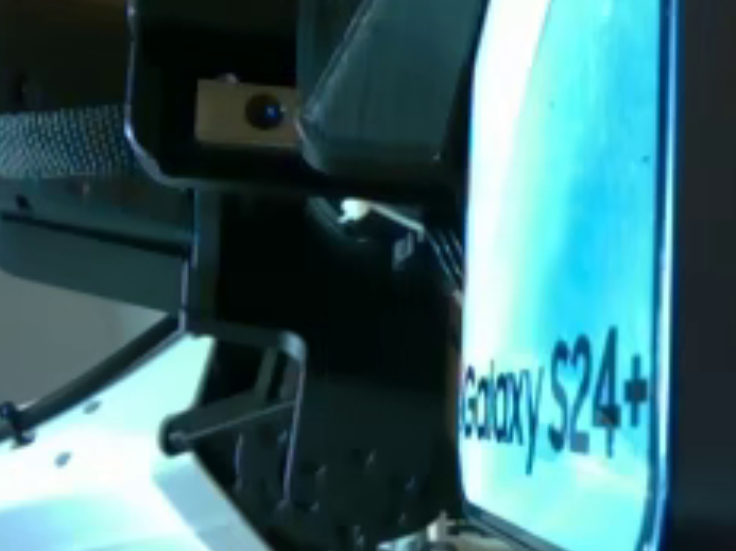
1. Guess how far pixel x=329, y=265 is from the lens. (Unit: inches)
It's about 10.5 in away.
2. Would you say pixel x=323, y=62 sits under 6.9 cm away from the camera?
no
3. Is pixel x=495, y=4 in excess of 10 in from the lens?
no
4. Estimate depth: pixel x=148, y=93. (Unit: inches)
Depth: 6.9 in.
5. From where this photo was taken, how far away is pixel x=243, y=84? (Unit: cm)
17.3 cm.
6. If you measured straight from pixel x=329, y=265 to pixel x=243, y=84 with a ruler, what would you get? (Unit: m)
That's roughly 0.098 m.
